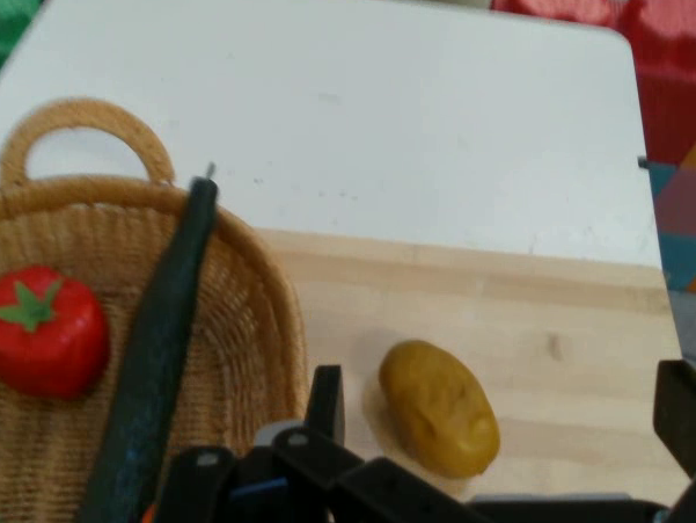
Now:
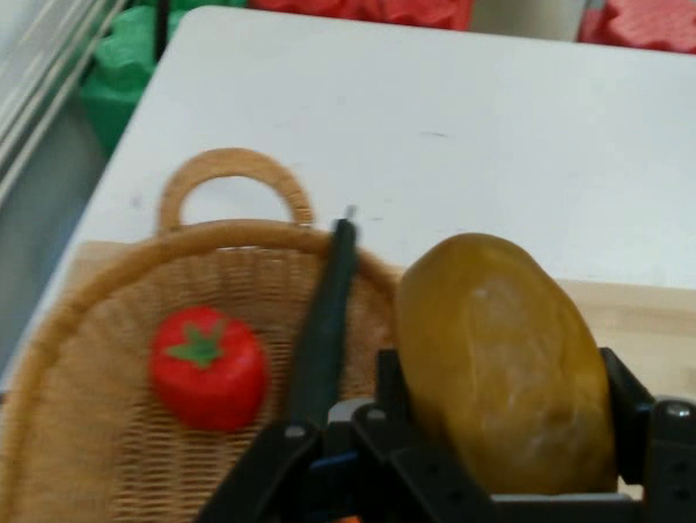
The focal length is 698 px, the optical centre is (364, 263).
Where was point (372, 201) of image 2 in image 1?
[254, 162]
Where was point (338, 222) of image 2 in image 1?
[196, 179]
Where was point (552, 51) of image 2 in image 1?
[453, 17]
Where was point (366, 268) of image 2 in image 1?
[227, 229]
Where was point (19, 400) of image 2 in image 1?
out of view
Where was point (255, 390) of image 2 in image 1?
[95, 354]
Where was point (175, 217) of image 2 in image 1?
[19, 170]
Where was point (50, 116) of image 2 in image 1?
out of view
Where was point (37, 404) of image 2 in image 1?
out of view
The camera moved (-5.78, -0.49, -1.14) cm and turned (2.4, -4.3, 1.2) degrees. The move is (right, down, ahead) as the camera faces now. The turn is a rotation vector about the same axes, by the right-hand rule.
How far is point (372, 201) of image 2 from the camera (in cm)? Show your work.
In image 1: (254, 162)
Lens distortion: small
With the camera's turn undone = (254, 162) rotated by (-2.4, 4.3, -1.2) degrees = (306, 194)
Parallax in x = 306 − 372 = -66 px
Pixels from centre = 306 − 364 = -58 px
Depth = (focal length × move right − pixels from centre × move ahead) / parallax = (698 × (-5.78) − (-58) × (-1.14)) / (-66) = (-4034.44 − 66.12) / (-66) = -4100.56 / (-66) = 62.1 cm
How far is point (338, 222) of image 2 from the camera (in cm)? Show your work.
In image 1: (196, 179)
Lens distortion: small
With the camera's turn undone = (196, 179) rotated by (-2.4, 4.3, -1.2) degrees = (250, 212)
Parallax in x = 250 − 338 = -88 px
Pixels from centre = 250 − 364 = -114 px
Depth = (focal length × move right − pixels from centre × move ahead) / parallax = (698 × (-5.78) − (-114) × (-1.14)) / (-88) = (-4034.44 − 129.96) / (-88) = -4164.4 / (-88) = 47.3 cm
